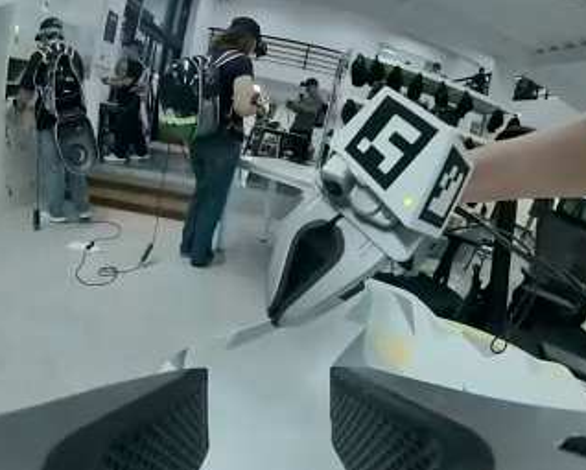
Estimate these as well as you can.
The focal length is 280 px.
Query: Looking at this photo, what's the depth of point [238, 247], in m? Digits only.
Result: 2.347
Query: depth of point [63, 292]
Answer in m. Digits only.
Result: 1.256
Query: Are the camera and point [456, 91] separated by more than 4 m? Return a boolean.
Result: False
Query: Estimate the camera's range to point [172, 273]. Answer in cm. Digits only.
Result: 174.4
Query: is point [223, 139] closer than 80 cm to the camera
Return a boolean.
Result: False
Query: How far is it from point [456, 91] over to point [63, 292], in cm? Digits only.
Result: 359.3
